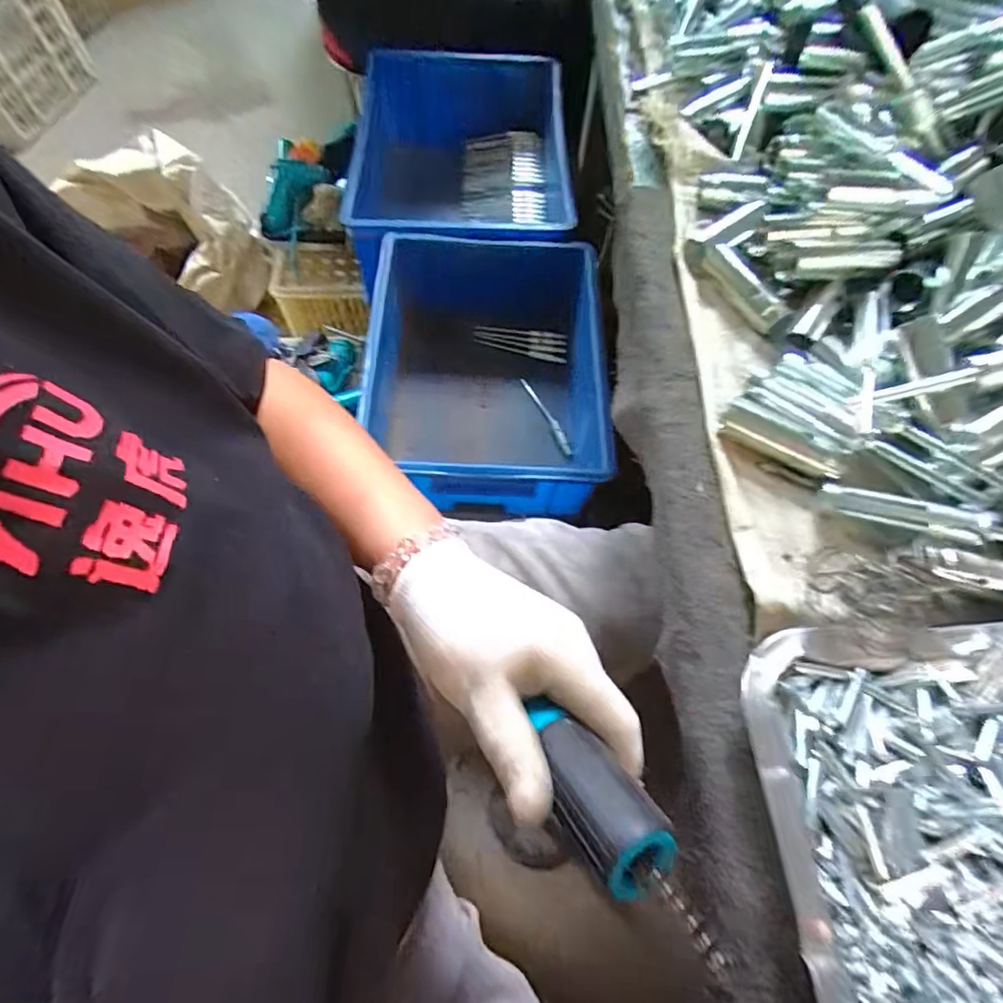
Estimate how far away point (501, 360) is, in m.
0.585
